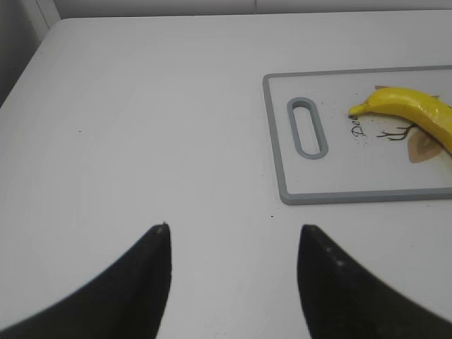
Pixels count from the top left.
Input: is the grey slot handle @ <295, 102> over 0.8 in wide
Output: yes
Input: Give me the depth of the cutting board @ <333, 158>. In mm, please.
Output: 423
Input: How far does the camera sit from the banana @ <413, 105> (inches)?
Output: 17.2
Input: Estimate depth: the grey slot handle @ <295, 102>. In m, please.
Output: 0.488
